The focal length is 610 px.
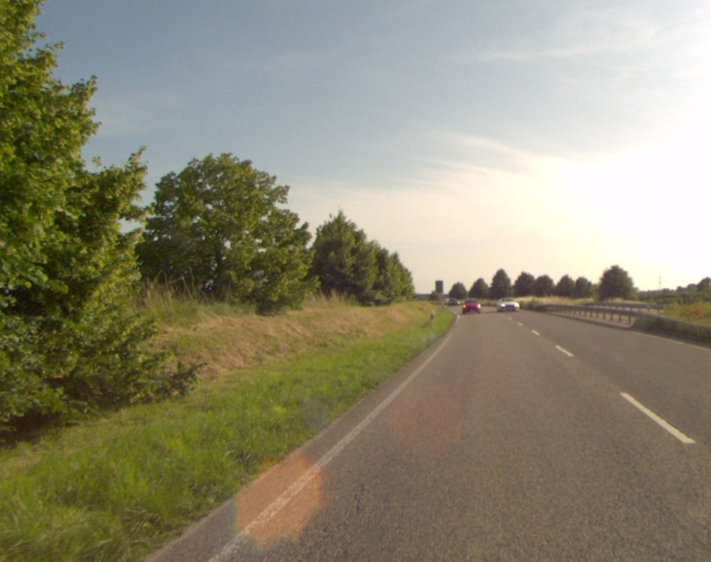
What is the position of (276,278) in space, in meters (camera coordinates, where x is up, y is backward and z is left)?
(0.03, -23.51, 2.55)

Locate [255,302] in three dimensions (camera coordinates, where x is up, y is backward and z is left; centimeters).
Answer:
(-72, -2064, 288)

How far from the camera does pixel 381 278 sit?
120 ft

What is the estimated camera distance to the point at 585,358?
14849 millimetres

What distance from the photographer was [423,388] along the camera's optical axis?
37.1 feet

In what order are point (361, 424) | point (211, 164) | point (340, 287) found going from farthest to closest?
point (340, 287) → point (211, 164) → point (361, 424)

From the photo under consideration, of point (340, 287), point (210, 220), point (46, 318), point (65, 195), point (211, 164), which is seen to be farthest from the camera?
point (340, 287)

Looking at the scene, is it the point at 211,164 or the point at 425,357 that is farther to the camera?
the point at 211,164

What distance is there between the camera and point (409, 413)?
29.6 feet

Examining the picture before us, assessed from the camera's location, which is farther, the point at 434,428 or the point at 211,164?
the point at 211,164

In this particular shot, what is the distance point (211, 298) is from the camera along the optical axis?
20991 millimetres

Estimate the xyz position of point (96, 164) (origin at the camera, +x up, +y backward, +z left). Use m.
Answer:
(1.87, -11.36, 4.03)

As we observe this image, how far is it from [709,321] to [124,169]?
17467 millimetres

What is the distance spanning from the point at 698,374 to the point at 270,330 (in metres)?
11.2

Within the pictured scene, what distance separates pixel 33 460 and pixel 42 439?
117 cm

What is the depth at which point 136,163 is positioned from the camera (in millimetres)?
10705

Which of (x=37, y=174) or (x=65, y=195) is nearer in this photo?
(x=37, y=174)

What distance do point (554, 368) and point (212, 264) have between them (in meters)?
14.7

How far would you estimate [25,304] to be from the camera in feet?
34.7

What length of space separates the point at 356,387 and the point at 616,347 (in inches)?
391

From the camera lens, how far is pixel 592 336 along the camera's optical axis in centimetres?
2211

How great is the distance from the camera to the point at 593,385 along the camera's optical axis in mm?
10451

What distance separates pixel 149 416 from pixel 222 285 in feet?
38.7
